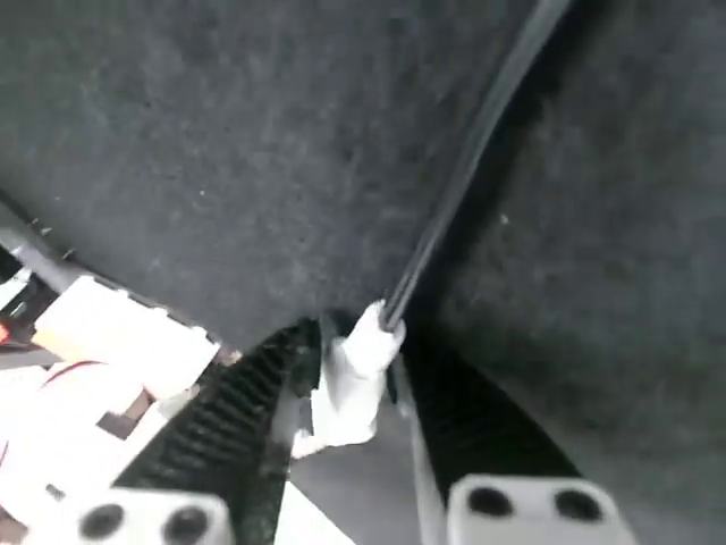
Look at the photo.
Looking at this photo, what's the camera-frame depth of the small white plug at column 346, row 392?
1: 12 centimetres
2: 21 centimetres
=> 1
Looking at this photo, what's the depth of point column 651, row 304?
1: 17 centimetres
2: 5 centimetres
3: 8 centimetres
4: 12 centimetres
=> 3
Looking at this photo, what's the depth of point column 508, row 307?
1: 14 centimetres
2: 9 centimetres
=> 2
